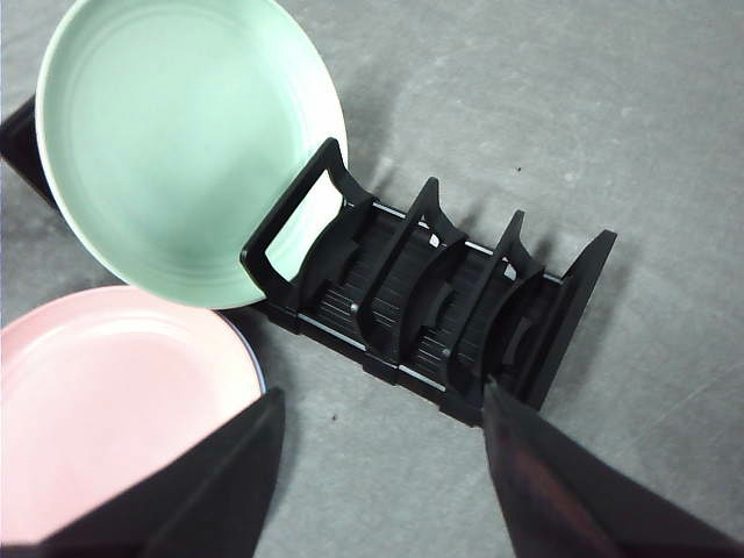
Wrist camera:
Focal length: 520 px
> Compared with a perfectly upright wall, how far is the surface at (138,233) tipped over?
around 27°
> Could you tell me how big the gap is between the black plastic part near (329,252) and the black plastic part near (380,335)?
around 3.8 centimeters
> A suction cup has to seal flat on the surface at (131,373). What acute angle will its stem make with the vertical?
around 1°
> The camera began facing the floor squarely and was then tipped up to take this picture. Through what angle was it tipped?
around 28°
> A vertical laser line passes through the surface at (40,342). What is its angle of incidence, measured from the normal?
around 50°
